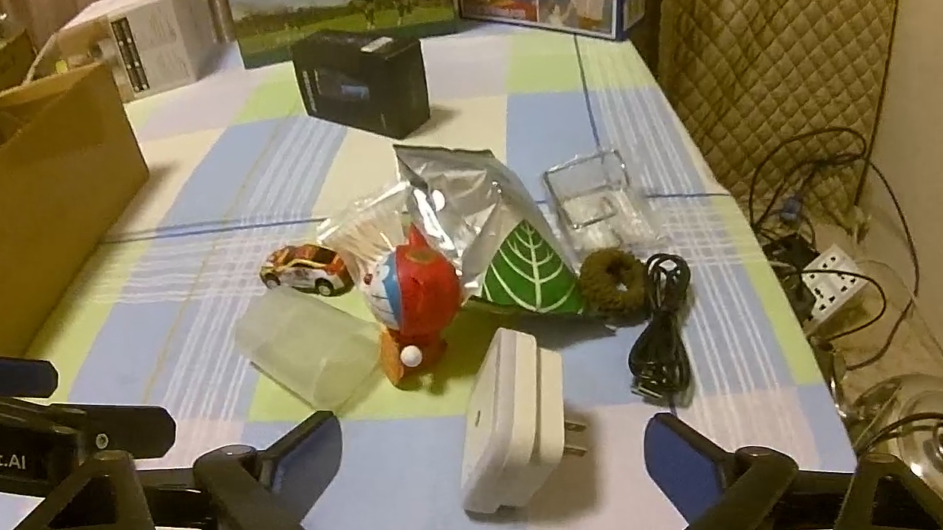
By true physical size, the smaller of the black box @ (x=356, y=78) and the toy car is the toy car.
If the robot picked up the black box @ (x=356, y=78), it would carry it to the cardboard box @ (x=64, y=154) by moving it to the left in the frame.
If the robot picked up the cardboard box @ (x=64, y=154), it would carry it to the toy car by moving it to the right in the frame.
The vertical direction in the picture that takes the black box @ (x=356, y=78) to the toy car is down.
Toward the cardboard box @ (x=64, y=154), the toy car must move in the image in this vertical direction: up.
